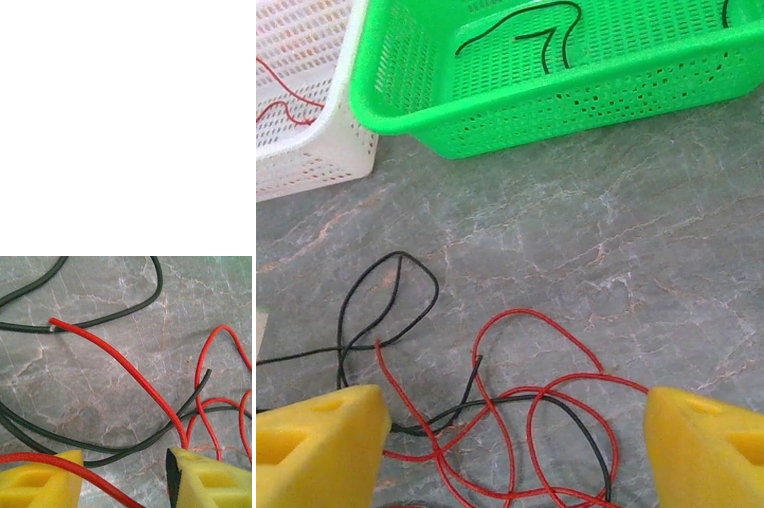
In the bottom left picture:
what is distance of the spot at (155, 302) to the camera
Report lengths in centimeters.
13.8 centimeters

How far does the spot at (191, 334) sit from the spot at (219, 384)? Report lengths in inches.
2.0 inches

